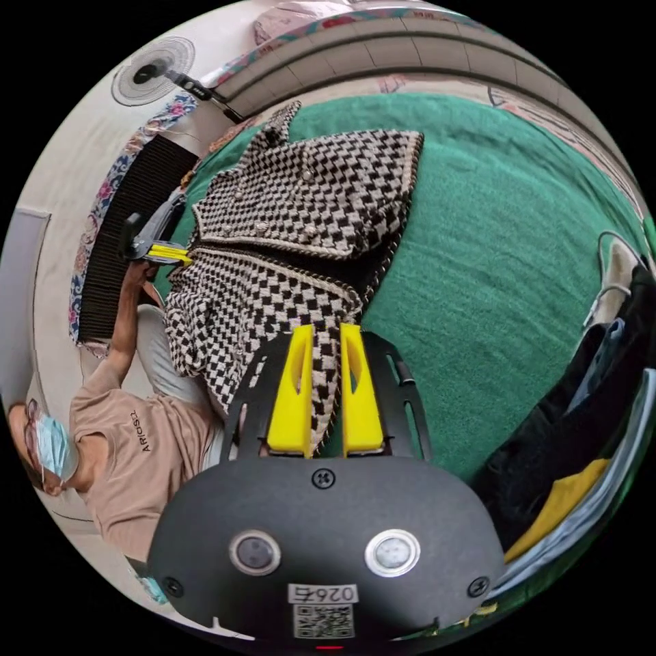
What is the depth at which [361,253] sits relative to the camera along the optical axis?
23.5cm

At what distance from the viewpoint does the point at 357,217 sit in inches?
10.11

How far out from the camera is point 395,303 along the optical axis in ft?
0.785

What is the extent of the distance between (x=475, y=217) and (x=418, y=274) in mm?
126

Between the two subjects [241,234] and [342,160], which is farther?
[241,234]

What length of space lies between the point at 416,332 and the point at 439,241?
127 millimetres

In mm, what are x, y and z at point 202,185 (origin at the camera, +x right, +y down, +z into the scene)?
(-649, -736, 669)

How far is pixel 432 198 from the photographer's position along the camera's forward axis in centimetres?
22.0

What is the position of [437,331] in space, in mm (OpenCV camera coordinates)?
(130, -2, 215)

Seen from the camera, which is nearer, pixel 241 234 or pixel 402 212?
pixel 402 212

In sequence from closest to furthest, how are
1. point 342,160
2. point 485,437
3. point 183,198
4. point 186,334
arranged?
point 485,437 → point 342,160 → point 186,334 → point 183,198

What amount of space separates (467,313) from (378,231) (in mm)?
149

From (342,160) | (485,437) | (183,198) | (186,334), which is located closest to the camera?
(485,437)

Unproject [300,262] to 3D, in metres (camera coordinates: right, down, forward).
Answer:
(-0.053, -0.119, 0.314)

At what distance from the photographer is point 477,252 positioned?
194mm

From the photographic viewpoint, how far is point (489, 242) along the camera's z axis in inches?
7.34

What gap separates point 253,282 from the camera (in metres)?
0.336

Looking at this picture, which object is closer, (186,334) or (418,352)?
(418,352)

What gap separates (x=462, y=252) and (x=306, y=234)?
238 mm

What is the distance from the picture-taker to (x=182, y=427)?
458 millimetres

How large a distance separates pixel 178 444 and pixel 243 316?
0.480 meters

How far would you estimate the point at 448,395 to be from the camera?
0.204 meters

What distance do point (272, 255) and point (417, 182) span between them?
0.948 feet
